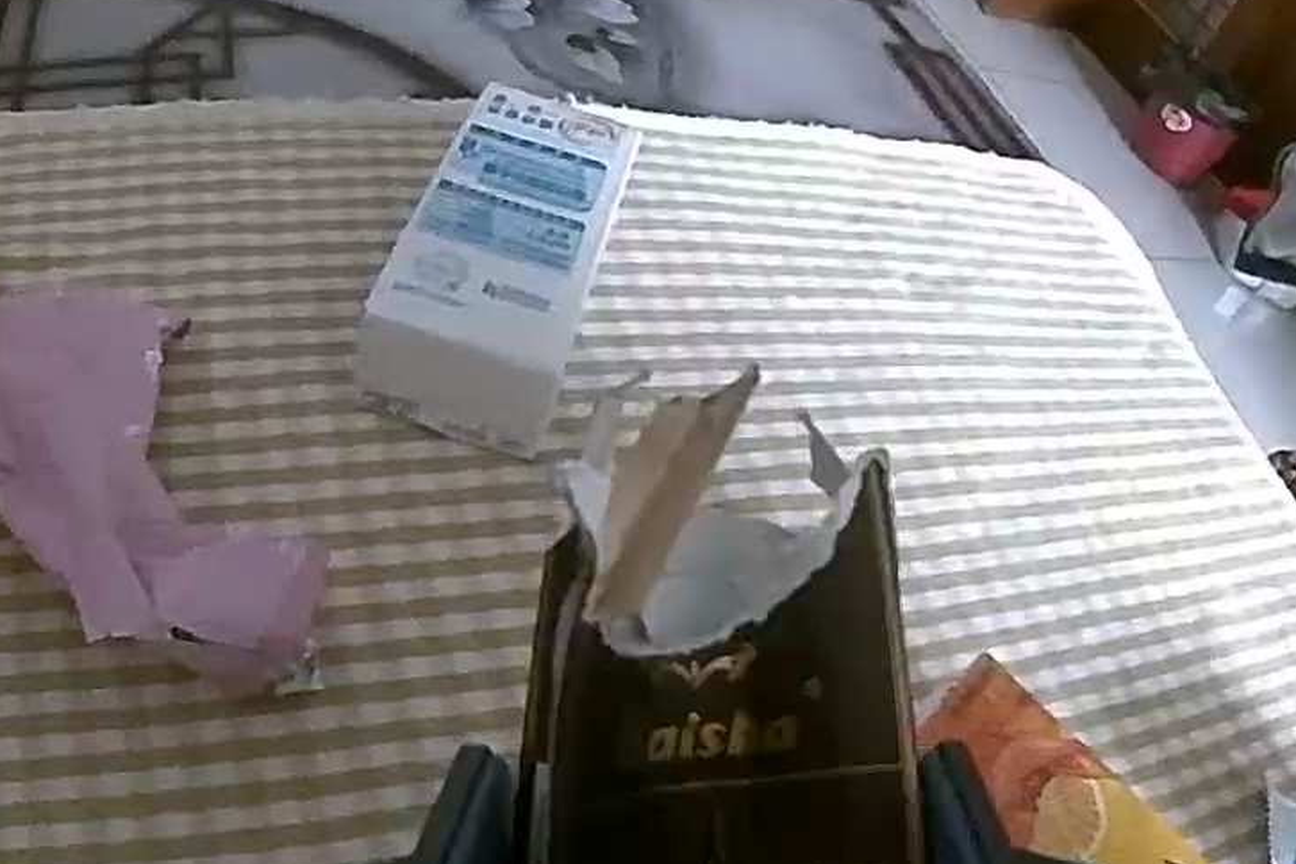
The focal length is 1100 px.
Prompt: Measure how far the crumpled pink paper wrapper @ (102,484) and the white-and-blue cardboard box @ (495,270) are from each other. No need to be exact.
Response: 12 centimetres

Prompt: What's the minimum gripper opening that fits around the white-and-blue cardboard box? No need to be exact.
Response: 5 centimetres

Prompt: Range to the white-and-blue cardboard box? No need to be exact.
Response: 27 centimetres

Prompt: From the camera, how far is the crumpled pink paper wrapper? No need to be exact.
Response: 19 centimetres

